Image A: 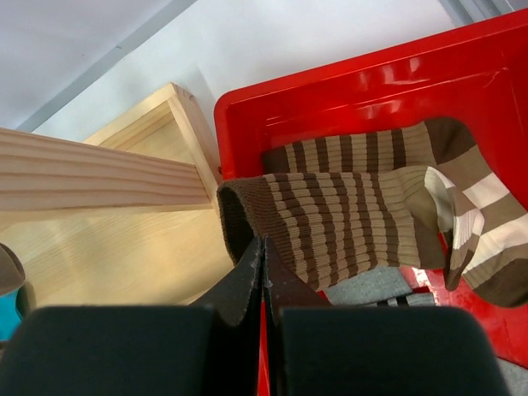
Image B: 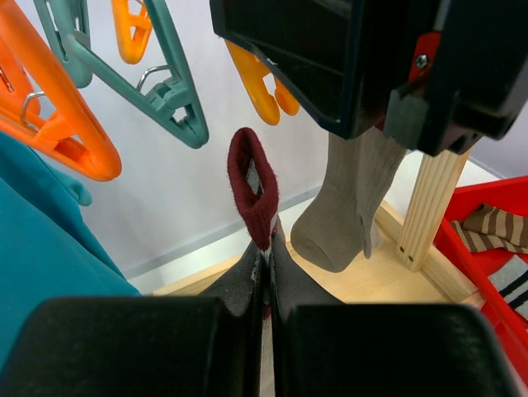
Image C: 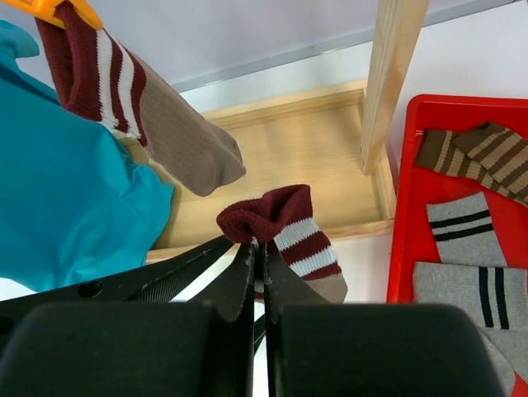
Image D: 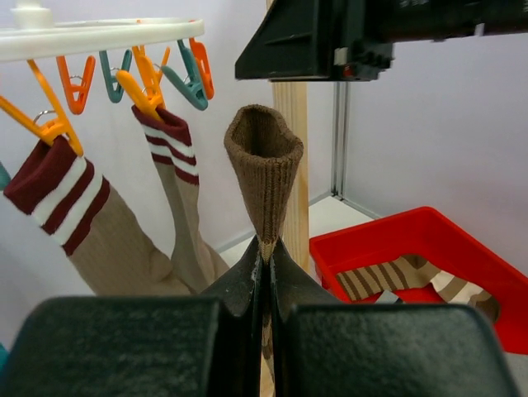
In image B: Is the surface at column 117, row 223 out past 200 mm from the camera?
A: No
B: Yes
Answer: B
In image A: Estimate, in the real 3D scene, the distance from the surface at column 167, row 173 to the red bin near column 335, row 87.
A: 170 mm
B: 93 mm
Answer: A
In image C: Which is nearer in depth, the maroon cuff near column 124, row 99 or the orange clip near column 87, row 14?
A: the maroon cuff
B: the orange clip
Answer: B
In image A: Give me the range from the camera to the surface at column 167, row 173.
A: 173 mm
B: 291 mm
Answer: B
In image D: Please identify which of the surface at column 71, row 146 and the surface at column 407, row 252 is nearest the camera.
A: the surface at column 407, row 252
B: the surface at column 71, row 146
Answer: B
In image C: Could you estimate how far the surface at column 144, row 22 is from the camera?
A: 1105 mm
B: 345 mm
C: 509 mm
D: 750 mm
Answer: C
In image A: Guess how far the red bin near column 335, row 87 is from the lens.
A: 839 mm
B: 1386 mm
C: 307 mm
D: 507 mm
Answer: C
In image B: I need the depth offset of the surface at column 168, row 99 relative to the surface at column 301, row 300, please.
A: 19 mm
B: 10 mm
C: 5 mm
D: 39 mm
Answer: D
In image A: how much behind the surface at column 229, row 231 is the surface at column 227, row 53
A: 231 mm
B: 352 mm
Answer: A
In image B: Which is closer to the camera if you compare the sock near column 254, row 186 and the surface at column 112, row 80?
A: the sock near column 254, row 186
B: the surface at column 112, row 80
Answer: B
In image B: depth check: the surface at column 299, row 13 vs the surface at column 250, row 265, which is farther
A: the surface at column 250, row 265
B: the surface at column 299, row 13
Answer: A
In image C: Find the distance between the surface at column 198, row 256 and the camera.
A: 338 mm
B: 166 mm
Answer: B
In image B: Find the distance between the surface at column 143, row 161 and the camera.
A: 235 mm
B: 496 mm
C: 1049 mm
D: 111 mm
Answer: B
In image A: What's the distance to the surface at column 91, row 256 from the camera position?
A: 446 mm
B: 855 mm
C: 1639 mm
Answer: A
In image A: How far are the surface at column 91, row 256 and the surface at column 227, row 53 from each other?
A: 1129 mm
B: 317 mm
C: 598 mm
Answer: B
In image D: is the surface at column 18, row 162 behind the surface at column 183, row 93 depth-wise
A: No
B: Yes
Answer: B
